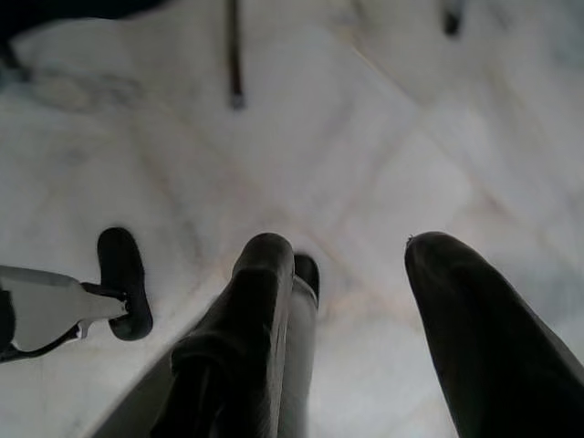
[request] The spot at pixel (543,206) — depth, in cm?
[reply] 58.7
[request] Distance of the spot at pixel (320,172) from camera < 30 centimeters? Reply YES or NO.
[reply] NO.
[request] Checking: how far is the spot at pixel (495,126) from my camera right now, in cm?
[reply] 59.1
[request] Is the spot at pixel (407,250) farther from the camera than the spot at pixel (167,282), or is it the other way around?
[reply] spot at pixel (167,282)
[request] please estimate depth for the spot at pixel (274,157)
(in cm)
[reply] 60.1
